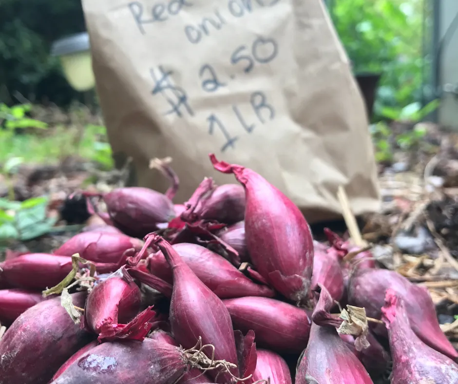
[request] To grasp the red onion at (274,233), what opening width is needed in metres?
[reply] 0.033 meters
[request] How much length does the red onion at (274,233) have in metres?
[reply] 0.090 meters
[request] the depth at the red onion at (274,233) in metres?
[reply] 0.315 meters
